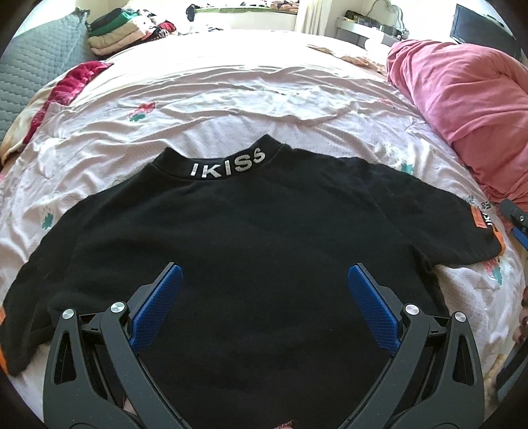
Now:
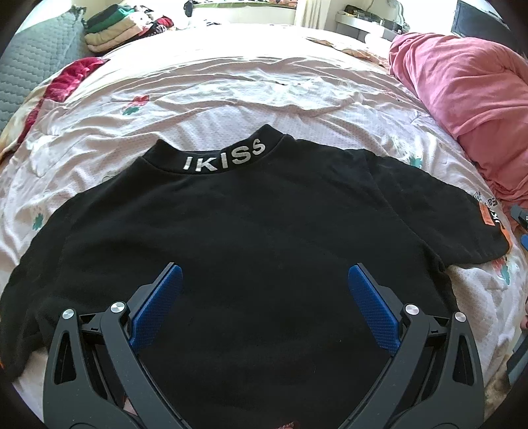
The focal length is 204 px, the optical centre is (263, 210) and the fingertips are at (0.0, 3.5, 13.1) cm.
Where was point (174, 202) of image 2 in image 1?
[181, 206]
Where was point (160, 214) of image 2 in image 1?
[169, 216]
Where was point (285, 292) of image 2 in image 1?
[283, 288]
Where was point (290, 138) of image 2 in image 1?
[288, 147]
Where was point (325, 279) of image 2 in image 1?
[320, 277]
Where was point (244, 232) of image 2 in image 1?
[245, 233]
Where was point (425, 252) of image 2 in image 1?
[413, 252]
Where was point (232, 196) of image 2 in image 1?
[235, 201]
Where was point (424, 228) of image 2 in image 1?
[413, 231]
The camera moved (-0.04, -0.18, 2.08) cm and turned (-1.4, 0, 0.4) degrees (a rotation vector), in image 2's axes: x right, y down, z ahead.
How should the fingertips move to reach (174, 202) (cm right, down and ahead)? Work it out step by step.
In image 1: (181, 206)
Lens distortion: small
Corrected for the turn = (181, 206) rotated by (1.4, 0, -0.4) degrees = (181, 202)
Shift in x = 181 − 174 = 7 px, too small to triangulate
Estimated depth ≈ 17.9 cm
Right of the camera ≈ -8.4 cm
Down from the camera ≈ -0.7 cm
From the fingertips = (right, down, depth) − fingertips = (-8.4, -0.7, 17.9) − (0.0, 3.5, 13.1) = (-8.4, -4.2, 4.8) cm
Between the fingers? no
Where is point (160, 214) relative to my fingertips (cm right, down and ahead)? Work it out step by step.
In image 1: (169, 216)
Lens distortion: small
Corrected for the turn = (169, 216) rotated by (1.4, 0, -0.4) degrees = (169, 212)
Shift in x = 169 − 160 = 9 px, too small to triangulate
Estimated depth ≈ 17.1 cm
Right of the camera ≈ -9.6 cm
Down from the camera ≈ 0.4 cm
From the fingertips = (right, down, depth) − fingertips = (-9.6, 0.4, 17.1) − (0.0, 3.5, 13.1) = (-9.6, -3.1, 4.0) cm
Between the fingers? no
